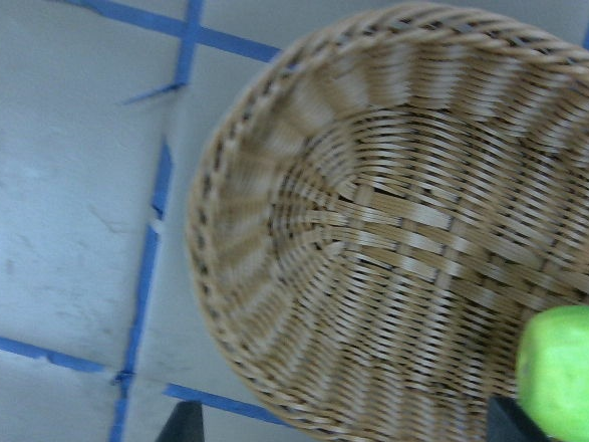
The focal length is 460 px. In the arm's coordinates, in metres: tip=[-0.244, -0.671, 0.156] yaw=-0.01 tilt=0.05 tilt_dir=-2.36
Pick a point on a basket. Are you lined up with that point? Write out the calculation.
Basket: pixel (316, 251)
Spot straight below the gripper: (335, 301)
Error right in the image ≈ -0.011 m
Error up in the image ≈ 0.034 m
Image right, in the arm's axes = (cos(yaw), sin(yaw)) = (cos(-0.01), sin(-0.01)) = (1.000, -0.010)
Image up, in the arm's axes = (-sin(yaw), cos(yaw)) = (0.010, 1.000)
Move = error right × image right + error up × image up = -0.011 × (1.000, -0.010) + 0.034 × (0.010, 1.000) = (-0.011, 0.034) m
Target = tip + move = (-0.244, -0.671) + (-0.011, 0.034) = (-0.255, -0.637) m
Distance to move = √((-0.011)² + 0.034²) = 0.036 m
Lined up (within 0.02 m)? 0.036 ≥ 0.02, so no
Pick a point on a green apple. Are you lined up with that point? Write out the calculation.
Green apple: pixel (577, 376)
Spot straight below the gripper: (335, 301)
Error right in the image ≈ 0.128 m
Error up in the image ≈ -0.027 m
Image right, in the arm's axes = (cos(yaw), sin(yaw)) = (cos(-0.01), sin(-0.01)) = (1.000, -0.010)
Image up, in the arm's axes = (-sin(yaw), cos(yaw)) = (0.010, 1.000)
Move = error right × image right + error up × image up = 0.128 × (1.000, -0.010) + (-0.027) × (0.010, 1.000) = (0.128, -0.028) m
Target = tip + move = (-0.244, -0.671) + (0.128, -0.028) = (-0.116, -0.699) m
Distance to move = √(0.128² + (-0.028)²) = 0.131 m
Lined up (within 0.02 m)? 0.131 ≥ 0.02, so no
